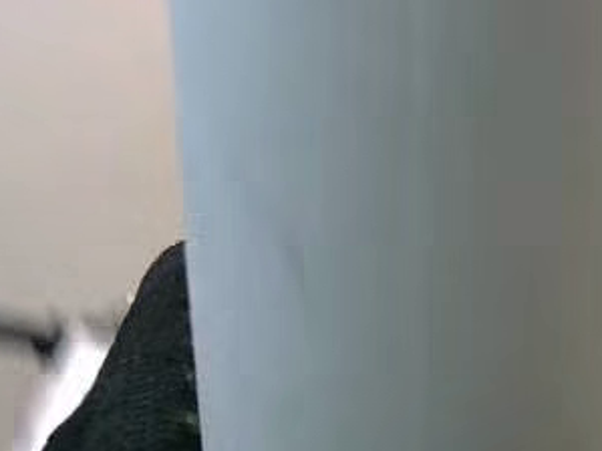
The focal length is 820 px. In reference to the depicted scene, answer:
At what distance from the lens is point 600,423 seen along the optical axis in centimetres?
6.4

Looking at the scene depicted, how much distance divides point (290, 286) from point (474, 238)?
0.045ft

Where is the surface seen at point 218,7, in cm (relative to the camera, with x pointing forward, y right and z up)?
(5.7, -0.6, 1.5)

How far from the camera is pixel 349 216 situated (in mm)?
56

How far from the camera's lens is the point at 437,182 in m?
0.054

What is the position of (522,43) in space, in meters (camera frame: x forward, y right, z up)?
(0.052, 0.014, 0.012)

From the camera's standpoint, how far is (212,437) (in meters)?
0.063

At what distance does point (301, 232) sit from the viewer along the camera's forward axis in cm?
5.8

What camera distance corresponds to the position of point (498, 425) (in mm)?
61

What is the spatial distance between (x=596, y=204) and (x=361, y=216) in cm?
1.6

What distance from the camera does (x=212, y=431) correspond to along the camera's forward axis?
2.49 inches

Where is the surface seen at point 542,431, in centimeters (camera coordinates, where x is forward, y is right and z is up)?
(6.2, 1.8, -1.6)

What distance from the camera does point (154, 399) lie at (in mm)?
65

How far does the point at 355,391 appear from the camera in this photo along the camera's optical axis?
2.39 inches
